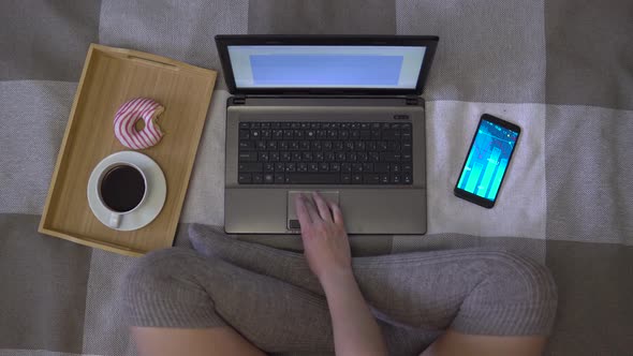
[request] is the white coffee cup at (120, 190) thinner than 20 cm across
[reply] yes
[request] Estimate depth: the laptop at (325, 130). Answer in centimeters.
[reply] 113.2 cm
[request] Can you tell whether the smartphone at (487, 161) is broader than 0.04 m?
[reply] yes
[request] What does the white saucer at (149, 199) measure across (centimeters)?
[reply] 13.5 cm
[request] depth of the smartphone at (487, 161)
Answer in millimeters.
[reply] 1138 mm
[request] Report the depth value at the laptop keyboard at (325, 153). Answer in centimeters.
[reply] 112.8 cm
